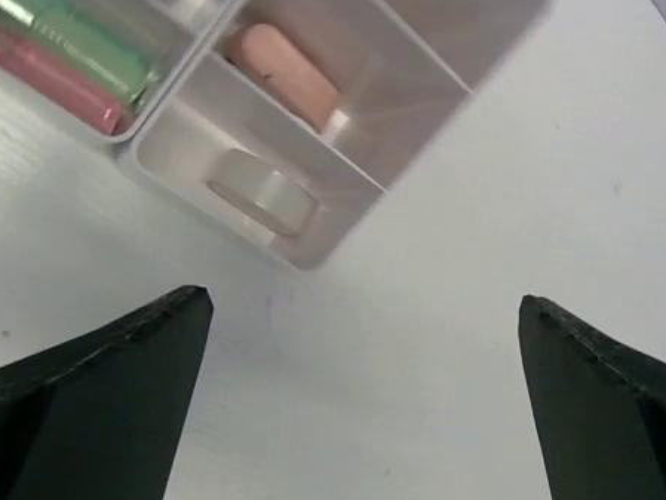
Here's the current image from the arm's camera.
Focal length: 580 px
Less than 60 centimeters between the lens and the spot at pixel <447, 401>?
yes
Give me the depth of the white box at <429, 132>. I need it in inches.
The depth of the white box at <429, 132> is 9.7 inches.
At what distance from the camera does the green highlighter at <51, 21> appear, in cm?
Along the camera's viewing axis, the green highlighter at <51, 21> is 26.0 centimeters out.
